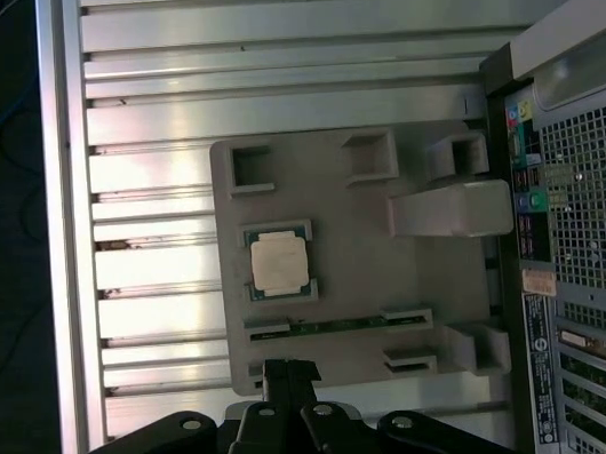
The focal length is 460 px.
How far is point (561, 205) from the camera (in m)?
0.31
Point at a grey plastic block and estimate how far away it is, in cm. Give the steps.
Pixel: (475, 208)
Edge pixels: (448, 185), (453, 236)
Span in the image = sqrt((453 - 448)^2 + (236 - 185)^2) = 51 px
Real span: about 2.8 cm
Depth = focal length * real span / span in the image = 460 * 2.8 / 51 = 25.3 cm
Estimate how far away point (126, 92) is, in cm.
37.7
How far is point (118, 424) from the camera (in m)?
0.36
